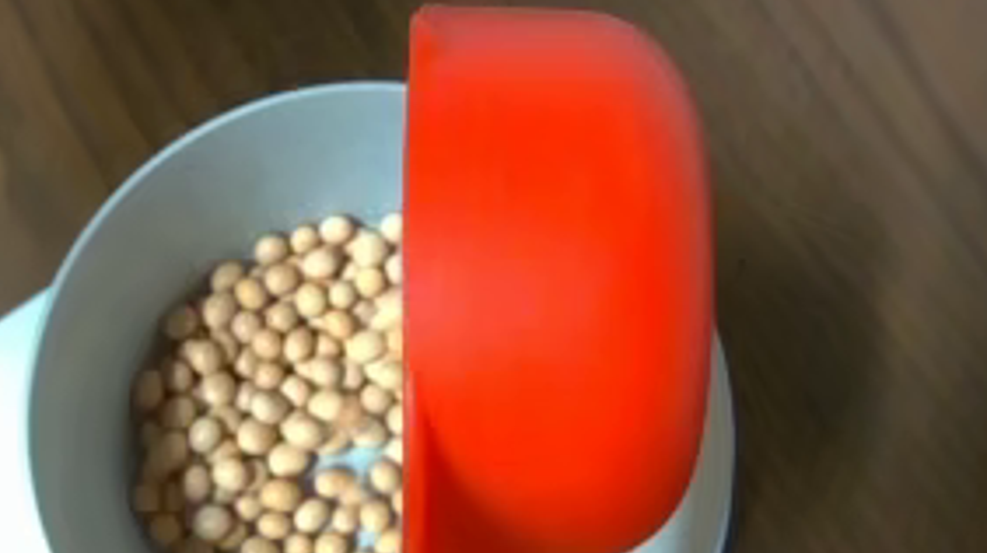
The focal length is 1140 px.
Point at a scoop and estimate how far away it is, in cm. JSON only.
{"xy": [554, 155], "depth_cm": 10.4}
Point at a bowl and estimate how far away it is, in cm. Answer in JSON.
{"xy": [288, 162], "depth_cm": 21.4}
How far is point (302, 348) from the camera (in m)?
0.22
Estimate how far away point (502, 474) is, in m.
0.11
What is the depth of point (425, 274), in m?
0.10
